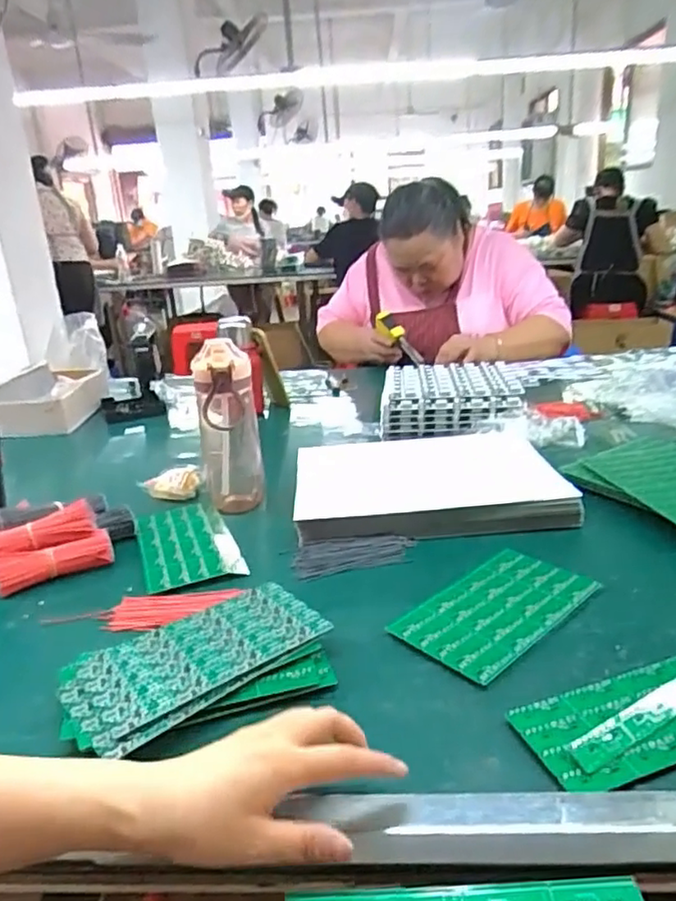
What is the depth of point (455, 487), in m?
0.810
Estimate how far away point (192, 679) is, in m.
0.507
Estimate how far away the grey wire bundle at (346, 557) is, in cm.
68.9
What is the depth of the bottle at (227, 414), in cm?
80.7
